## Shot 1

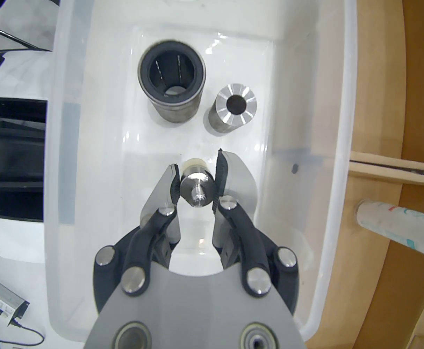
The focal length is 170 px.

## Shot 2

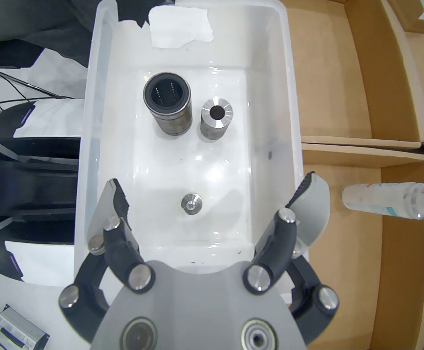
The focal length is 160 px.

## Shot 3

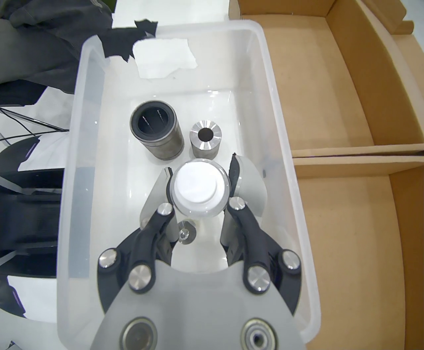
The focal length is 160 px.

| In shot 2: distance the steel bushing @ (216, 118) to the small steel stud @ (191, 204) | 10.7 centimetres |
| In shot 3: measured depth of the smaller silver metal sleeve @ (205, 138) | 19.4 centimetres |
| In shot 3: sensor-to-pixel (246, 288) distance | 5.5 centimetres |
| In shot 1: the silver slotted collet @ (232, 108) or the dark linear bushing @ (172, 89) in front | The silver slotted collet |
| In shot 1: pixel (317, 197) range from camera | 13.1 centimetres |
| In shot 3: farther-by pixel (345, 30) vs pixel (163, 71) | 4.3 centimetres |
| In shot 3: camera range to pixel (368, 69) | 22.9 centimetres |
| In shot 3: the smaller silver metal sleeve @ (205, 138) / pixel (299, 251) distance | 14.6 centimetres |
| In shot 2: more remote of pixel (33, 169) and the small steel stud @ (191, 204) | Pixel (33, 169) |
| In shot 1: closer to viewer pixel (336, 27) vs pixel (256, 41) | Pixel (336, 27) |
